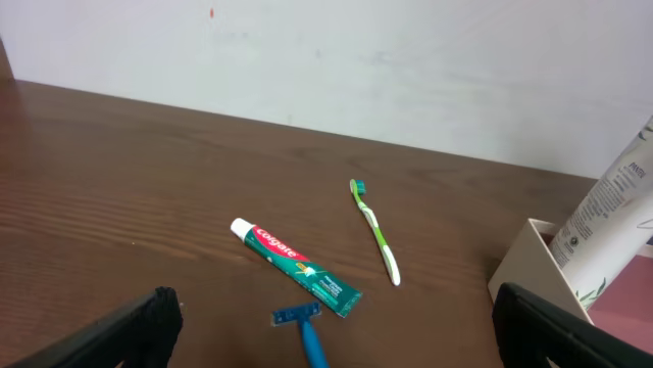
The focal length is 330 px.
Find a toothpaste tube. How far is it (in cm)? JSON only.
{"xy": [339, 295], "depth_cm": 29.2}
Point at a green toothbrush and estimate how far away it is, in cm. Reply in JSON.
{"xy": [357, 185], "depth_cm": 45.3}
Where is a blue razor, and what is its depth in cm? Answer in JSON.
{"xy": [298, 313], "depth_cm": 28.1}
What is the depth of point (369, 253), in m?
0.36
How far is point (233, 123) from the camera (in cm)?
58.6
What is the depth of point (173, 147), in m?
0.48
